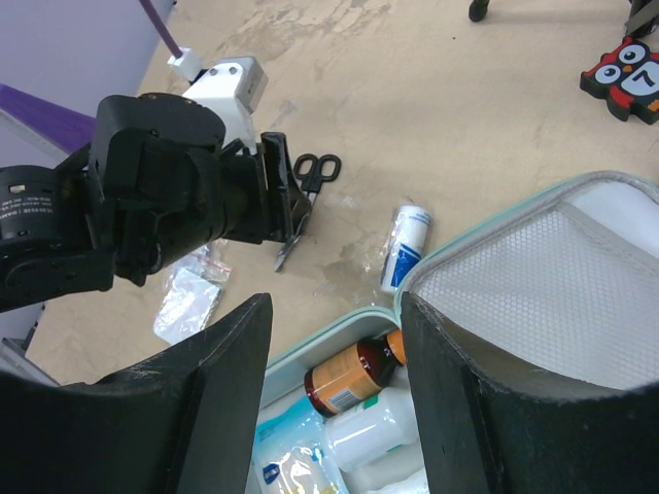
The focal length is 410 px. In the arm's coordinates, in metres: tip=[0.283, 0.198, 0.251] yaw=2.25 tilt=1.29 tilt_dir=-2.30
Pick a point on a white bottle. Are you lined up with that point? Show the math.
White bottle: pixel (381, 424)
Where the gripper would land, going straight down: (465, 362)
Error right in the image ~ -0.060 m
Error up in the image ~ -0.048 m
Image right, in the arm's axes = (cos(yaw), sin(yaw)) = (cos(2.25), sin(2.25)) = (-0.628, 0.778)
Image up, in the arm's axes = (-sin(yaw), cos(yaw)) = (-0.778, -0.628)
Move = error right * image right + error up * image up = -0.060 * (-0.628, 0.778) + (-0.048) * (-0.778, -0.628) = (0.075, -0.017) m
Goal = tip + move = (0.283, 0.198) + (0.075, -0.017) = (0.358, 0.181) m
Distance to move = sqrt(0.075**2 + (-0.017)**2) = 0.077 m
Lined up (within 0.02 m)? 0.077 >= 0.02, so no
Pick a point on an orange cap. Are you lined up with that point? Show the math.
Orange cap: pixel (392, 339)
Where the gripper would land, going straight down: (465, 362)
Error right in the image ~ -0.048 m
Error up in the image ~ 0.017 m
Image right, in the arm's axes = (cos(yaw), sin(yaw)) = (cos(2.25), sin(2.25)) = (-0.628, 0.778)
Image up, in the arm's axes = (-sin(yaw), cos(yaw)) = (-0.778, -0.628)
Move = error right * image right + error up * image up = -0.048 * (-0.628, 0.778) + 0.017 * (-0.778, -0.628) = (0.017, -0.048) m
Goal = tip + move = (0.283, 0.198) + (0.017, -0.048) = (0.300, 0.150) m
Distance to move = sqrt(0.017**2 + (-0.048)**2) = 0.051 m
Lined up (within 0.02 m)? 0.051 >= 0.02, so no
